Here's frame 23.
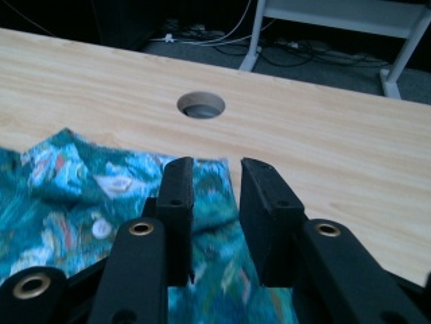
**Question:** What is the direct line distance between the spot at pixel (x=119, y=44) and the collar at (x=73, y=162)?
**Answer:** Straight line: 136.6 cm.

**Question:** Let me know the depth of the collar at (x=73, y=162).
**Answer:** Somewhere near 20.8 cm.

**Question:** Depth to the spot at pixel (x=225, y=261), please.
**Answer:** Somewhere near 16.7 cm.

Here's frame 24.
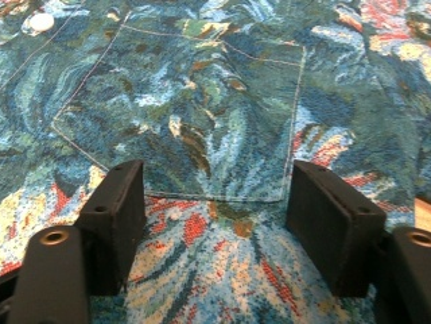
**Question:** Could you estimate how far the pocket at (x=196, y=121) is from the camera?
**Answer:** Somewhere near 15.7 cm.

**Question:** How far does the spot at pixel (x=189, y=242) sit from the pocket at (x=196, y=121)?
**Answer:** About 6.4 cm apart.

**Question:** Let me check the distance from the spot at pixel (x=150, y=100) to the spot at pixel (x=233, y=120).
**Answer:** It's about 4.9 cm.

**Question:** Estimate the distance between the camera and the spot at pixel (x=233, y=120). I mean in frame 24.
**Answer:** It's about 15.7 cm away.

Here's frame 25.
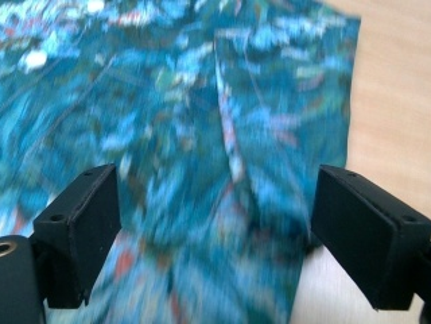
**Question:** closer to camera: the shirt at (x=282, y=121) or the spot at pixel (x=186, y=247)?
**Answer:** Should be the spot at pixel (x=186, y=247).

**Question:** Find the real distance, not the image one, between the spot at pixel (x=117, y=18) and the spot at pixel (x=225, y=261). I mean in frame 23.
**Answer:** Straight line: 142.4 cm.

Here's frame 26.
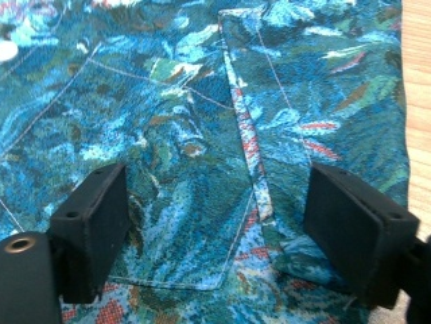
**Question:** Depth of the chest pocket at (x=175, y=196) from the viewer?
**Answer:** Looks like 11.3 cm.

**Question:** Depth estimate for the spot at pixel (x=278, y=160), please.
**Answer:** Roughly 12.4 cm.

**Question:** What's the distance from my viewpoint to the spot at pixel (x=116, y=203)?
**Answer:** Roughly 8.1 cm.

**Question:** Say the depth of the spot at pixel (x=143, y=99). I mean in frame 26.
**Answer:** The spot at pixel (x=143, y=99) sits about 13.8 cm away.

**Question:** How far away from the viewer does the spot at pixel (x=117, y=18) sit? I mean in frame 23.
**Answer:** 130.9 cm.

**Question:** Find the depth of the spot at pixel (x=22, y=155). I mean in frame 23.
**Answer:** Roughly 20.8 cm from the viewpoint.

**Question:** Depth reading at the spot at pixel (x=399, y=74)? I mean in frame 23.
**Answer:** It's 150.0 cm away.

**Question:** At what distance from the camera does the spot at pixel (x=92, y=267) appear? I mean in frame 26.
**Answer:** 6.5 cm or so.

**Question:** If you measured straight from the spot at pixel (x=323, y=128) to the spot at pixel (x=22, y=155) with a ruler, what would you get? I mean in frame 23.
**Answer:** 26.2 cm

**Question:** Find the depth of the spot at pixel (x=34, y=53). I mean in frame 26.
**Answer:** Its depth is about 15.1 cm.

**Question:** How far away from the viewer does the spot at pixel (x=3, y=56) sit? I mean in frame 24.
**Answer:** 18.4 cm from the camera.

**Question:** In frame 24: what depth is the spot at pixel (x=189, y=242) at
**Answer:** Roughly 12.8 cm from the viewpoint.

